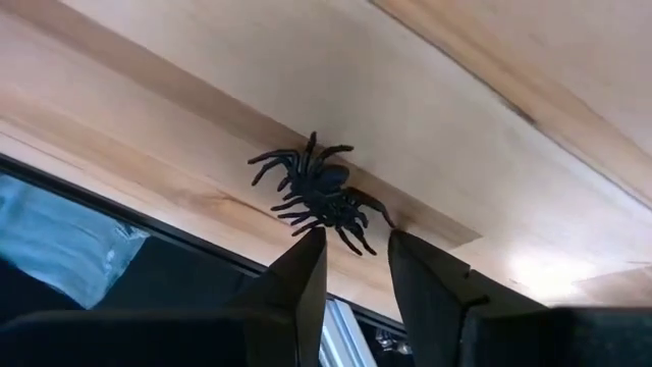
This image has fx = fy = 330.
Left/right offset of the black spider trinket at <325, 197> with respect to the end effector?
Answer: left: 0.5 inches
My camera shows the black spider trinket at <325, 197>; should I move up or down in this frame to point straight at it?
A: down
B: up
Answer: B
